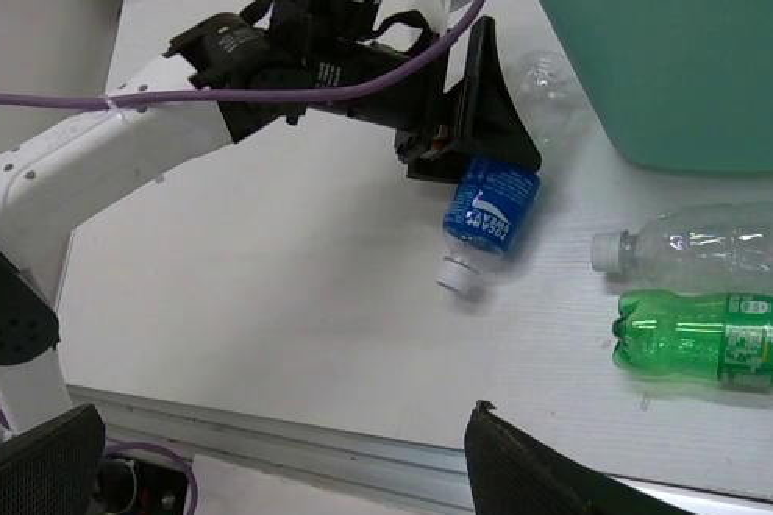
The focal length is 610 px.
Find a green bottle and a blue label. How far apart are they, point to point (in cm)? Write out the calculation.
Green bottle: at (730, 337), depth ≈ 38.5 cm
Blue label: at (497, 192), depth ≈ 49.9 cm
Difference in the image plane ≈ 16.6 cm
Depth difference = 49.9 - 38.5 = 11.4 cm
Straight-line distance = sqrt(difference in the image plane^2 + depth difference^2) = sqrt(16.6^2 + 11.4^2) = 20.1 cm
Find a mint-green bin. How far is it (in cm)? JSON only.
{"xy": [687, 52], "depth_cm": 32.5}
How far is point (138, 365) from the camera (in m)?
0.793
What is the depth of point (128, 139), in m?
0.412
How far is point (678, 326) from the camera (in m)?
0.410
